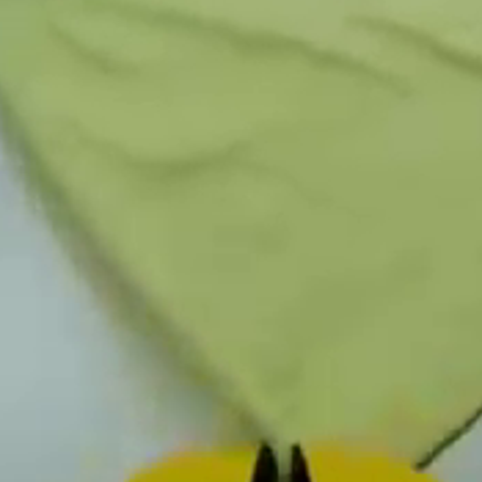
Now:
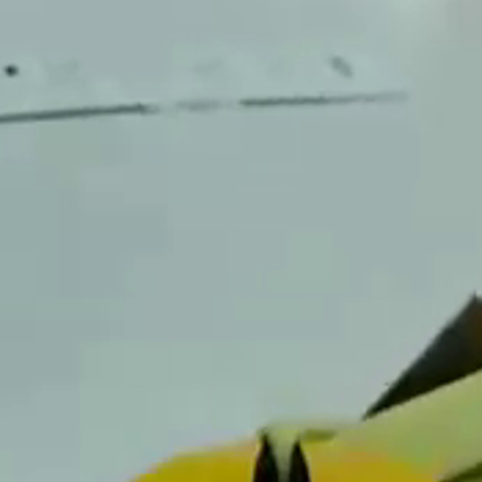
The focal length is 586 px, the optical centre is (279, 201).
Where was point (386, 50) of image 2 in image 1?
out of view
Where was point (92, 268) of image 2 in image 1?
out of view
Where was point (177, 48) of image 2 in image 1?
out of view
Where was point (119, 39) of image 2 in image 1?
out of view
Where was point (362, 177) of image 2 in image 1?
out of view
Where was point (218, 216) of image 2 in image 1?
out of view
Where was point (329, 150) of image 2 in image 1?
out of view
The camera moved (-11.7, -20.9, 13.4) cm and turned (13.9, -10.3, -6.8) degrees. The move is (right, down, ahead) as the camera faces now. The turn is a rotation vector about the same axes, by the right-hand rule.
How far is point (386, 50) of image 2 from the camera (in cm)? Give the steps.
In image 1: out of view, so can't triangulate
Depth ≈ 39.4 cm
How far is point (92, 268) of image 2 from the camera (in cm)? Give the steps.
In image 1: out of view, so can't triangulate
Depth ≈ 20.3 cm
